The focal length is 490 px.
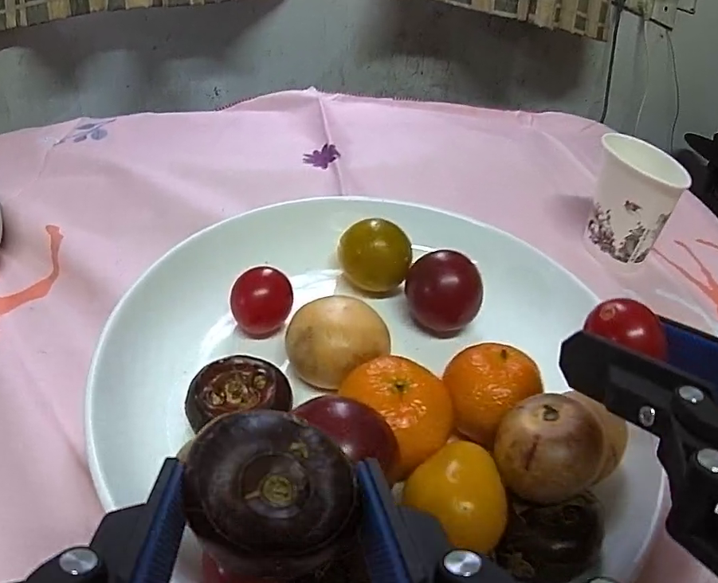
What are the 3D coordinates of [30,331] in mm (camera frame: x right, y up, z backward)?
(-171, -18, -215)

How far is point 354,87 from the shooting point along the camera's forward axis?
89.8cm

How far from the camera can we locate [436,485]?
0.14 m

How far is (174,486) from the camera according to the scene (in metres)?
0.10

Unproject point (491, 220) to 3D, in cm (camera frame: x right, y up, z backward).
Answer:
(9.6, 5.2, -34.2)

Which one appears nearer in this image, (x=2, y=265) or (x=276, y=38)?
(x=2, y=265)

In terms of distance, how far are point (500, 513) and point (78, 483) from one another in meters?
0.16

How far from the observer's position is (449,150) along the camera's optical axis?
41.5 cm

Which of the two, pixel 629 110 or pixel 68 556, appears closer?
pixel 68 556

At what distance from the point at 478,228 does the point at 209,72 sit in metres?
0.72

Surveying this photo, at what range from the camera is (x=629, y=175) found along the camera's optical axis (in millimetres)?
284

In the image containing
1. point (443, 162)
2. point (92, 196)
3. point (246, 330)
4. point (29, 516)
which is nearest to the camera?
point (29, 516)

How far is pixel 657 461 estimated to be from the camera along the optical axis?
17.3cm

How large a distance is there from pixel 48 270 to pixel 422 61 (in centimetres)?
83.7

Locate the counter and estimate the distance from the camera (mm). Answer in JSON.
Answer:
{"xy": [142, 157], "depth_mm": 349}

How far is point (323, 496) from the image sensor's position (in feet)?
0.33

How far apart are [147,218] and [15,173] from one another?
0.16m

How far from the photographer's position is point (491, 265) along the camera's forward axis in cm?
28.0
